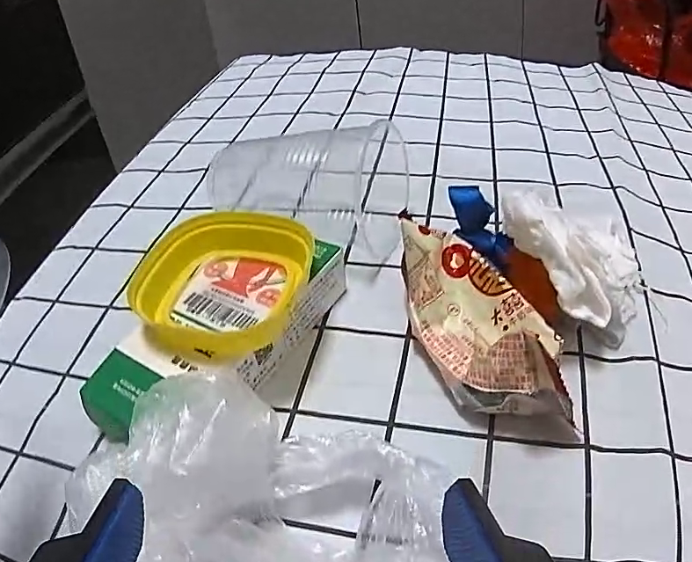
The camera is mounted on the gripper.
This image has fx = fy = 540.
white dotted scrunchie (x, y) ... no white dotted scrunchie in view
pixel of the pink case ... not in the image
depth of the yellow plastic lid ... 231 mm
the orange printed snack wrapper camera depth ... 225 mm
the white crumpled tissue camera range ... 200 mm
